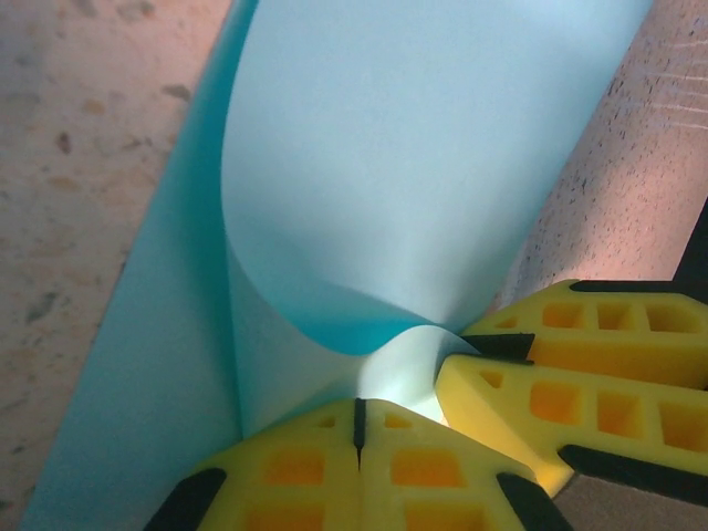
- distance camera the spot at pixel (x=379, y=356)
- 3.7 inches
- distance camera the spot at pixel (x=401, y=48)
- 2.7 inches
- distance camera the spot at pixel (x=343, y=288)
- 3.1 inches
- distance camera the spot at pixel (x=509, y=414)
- 3.5 inches
